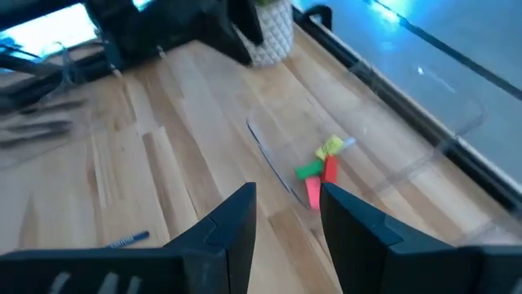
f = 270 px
Distance from the fingertips to the blue pen: 34.4 centimeters.
